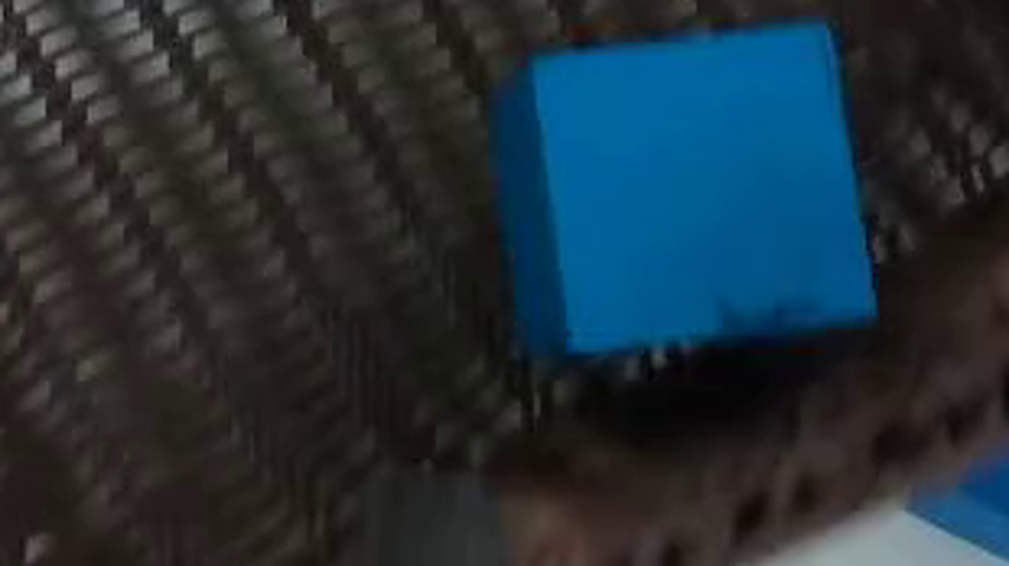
> width of the small blue block at pixel [678, 177] less than 1.3 inches?
Options: Yes | No
No
> right or left: to end up in the horizontal centre of the frame, which way does the small blue block at pixel [678, 177] move?
Options: right | left
left
